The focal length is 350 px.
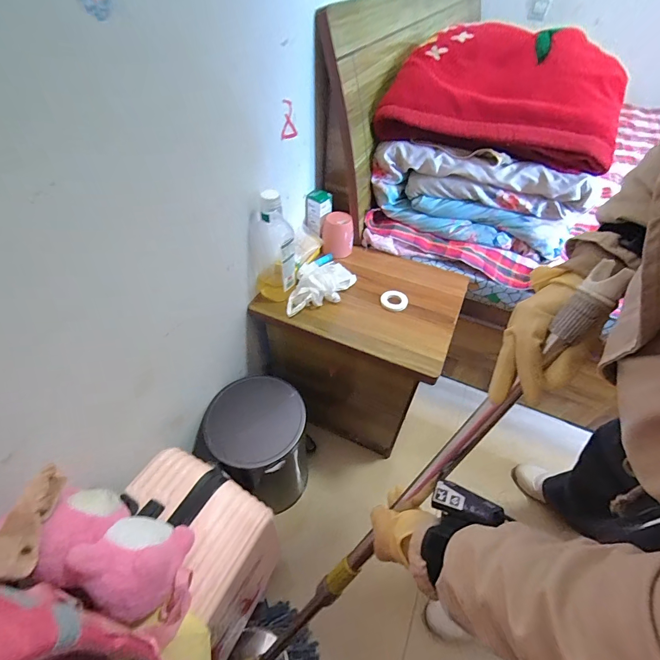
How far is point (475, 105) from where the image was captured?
30.43 inches

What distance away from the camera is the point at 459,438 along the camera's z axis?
1.336 ft

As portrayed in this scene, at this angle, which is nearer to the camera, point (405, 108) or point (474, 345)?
point (405, 108)

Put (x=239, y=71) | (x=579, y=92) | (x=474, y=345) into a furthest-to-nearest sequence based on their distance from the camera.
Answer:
(x=474, y=345) > (x=579, y=92) > (x=239, y=71)

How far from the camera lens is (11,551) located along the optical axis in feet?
1.226

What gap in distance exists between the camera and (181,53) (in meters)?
0.416

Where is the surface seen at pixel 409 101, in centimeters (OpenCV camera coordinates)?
(18.2, -51.8, 79.1)

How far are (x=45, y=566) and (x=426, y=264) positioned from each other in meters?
0.903

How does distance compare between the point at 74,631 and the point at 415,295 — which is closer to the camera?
the point at 74,631

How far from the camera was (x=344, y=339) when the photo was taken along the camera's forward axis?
75.1cm

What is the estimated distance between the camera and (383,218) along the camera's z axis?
1.015 m

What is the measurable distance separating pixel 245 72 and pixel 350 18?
0.335 meters

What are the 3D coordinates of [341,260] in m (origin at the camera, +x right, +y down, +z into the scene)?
(0.031, -0.185, 0.925)

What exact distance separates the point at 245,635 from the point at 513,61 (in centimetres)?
144.6

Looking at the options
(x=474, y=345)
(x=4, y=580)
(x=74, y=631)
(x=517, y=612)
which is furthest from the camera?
(x=474, y=345)

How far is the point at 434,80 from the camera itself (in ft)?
2.658

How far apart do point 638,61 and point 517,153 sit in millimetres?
1641

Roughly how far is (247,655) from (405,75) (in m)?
1.367

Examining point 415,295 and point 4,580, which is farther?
point 415,295

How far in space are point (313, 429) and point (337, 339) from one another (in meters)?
0.438

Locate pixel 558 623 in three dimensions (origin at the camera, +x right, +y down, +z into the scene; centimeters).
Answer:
(14.0, 18.0, 21.3)

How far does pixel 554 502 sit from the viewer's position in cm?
100.9

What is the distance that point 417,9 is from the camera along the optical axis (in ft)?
3.350
